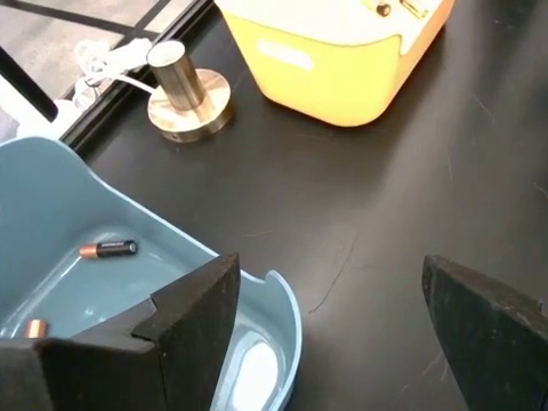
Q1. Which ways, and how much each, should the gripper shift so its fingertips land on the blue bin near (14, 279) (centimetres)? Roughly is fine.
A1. I'd say 27 cm to the left, 12 cm down and 19 cm forward.

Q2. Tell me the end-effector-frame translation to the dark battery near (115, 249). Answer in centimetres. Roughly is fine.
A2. The fingertips will meet the dark battery near (115, 249) after a gripper-frame move of 19 cm to the left, 10 cm down and 22 cm forward.

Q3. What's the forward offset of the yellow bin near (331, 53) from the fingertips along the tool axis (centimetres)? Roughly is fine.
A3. Still 26 cm.

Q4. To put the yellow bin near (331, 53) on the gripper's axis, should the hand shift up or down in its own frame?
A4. For pointing at the yellow bin near (331, 53), the required vertical shift in the gripper's frame is up.

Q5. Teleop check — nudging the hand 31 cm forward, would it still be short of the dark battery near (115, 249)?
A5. no

